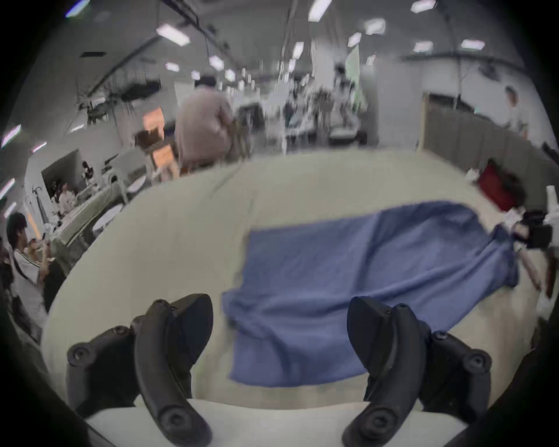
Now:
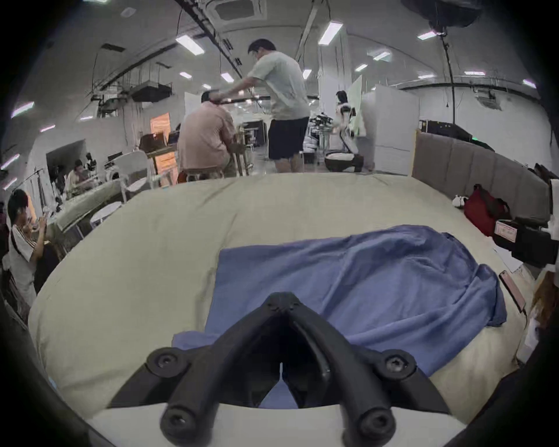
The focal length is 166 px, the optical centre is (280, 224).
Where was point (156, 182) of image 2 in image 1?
[156, 178]
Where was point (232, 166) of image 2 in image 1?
[234, 152]
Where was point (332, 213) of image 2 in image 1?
[353, 191]
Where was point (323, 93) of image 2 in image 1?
[318, 69]
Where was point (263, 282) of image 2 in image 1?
[298, 273]
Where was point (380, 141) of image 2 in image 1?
[383, 114]
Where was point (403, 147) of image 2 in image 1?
[406, 120]
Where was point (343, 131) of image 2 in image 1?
[343, 106]
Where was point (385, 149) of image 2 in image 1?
[389, 121]
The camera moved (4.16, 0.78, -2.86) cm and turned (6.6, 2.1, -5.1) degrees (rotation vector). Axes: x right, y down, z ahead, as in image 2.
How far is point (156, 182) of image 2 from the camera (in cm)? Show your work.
Same point in image 1: (156, 178)
Lens distortion: too large to triangulate
Estimated depth: about 127.4 cm
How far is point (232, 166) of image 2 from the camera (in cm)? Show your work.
Same point in image 1: (234, 152)
Lens distortion: too large to triangulate
Estimated depth: about 169.4 cm
